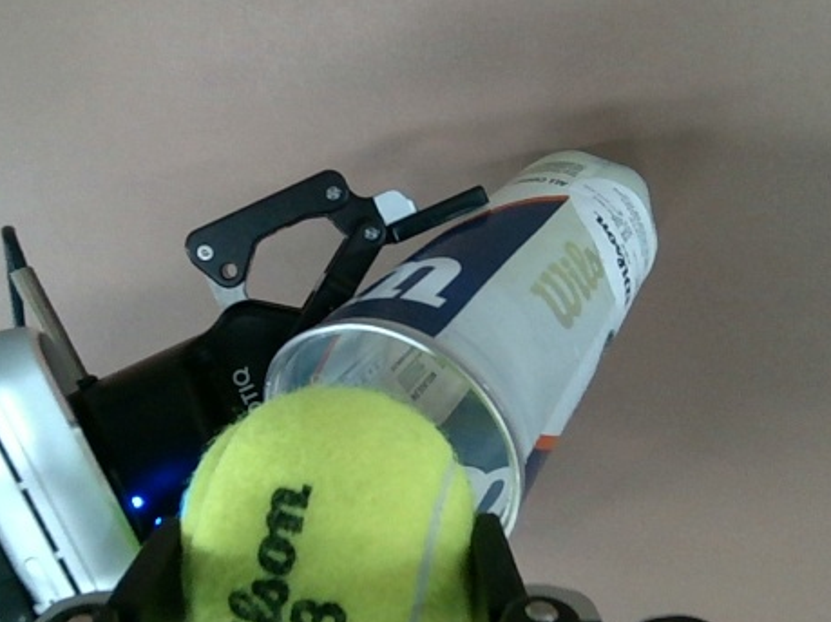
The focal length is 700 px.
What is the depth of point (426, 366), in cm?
17.5
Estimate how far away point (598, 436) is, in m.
0.40
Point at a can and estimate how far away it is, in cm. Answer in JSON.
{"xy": [486, 331], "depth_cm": 18.8}
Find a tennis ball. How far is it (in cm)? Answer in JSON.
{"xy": [328, 516], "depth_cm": 13.1}
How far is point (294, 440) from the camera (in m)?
0.14
